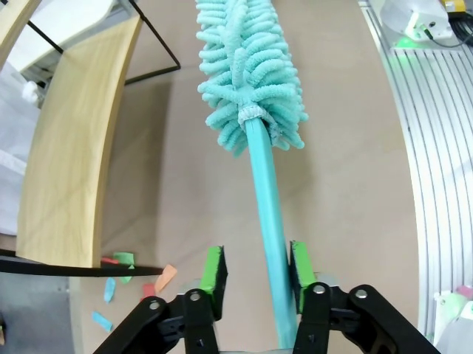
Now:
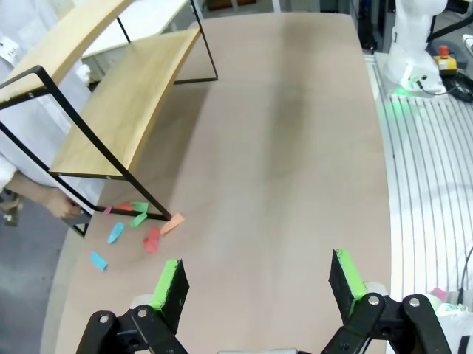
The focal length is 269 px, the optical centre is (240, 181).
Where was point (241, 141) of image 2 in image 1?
[224, 156]
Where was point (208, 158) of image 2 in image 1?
[188, 187]
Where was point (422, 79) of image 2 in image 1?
[430, 26]
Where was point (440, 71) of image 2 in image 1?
[448, 14]
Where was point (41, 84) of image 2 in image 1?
out of view
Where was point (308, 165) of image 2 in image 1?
[315, 181]
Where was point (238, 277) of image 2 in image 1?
[251, 332]
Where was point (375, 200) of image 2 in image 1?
[401, 220]
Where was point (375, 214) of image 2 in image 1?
[402, 238]
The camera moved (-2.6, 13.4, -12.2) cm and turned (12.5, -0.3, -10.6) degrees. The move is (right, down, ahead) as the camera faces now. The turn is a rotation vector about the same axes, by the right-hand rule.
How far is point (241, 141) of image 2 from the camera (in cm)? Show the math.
Same point in image 1: (224, 156)
Lens distortion: small
With the camera's turn undone = (224, 156) rotated by (-12.5, 0.3, 10.6) degrees = (225, 212)
Disparity in y = 212 − 141 = 71 px
Pixels from centre = 212 − 181 = 31 px
Depth = (focal length × move down − pixels from centre × move ahead) / disparity = (269 × 13.4 − 31 × (-12.2)) / 71 = (3604.6 − (-378.2)) / 71 = 3982.8 / 71 = 56.1 cm
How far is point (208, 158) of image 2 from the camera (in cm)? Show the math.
Same point in image 1: (188, 187)
Lens distortion: small
With the camera's turn undone = (188, 187) rotated by (-12.5, 0.3, 10.6) degrees = (182, 237)
Disparity in y = 237 − 158 = 79 px
Pixels from centre = 237 − 181 = 56 px
Depth = (focal length × move down − pixels from centre × move ahead) / disparity = (269 × 13.4 − 56 × (-12.2)) / 79 = (3604.6 − (-683.2)) / 79 = 4287.8 / 79 = 54.3 cm
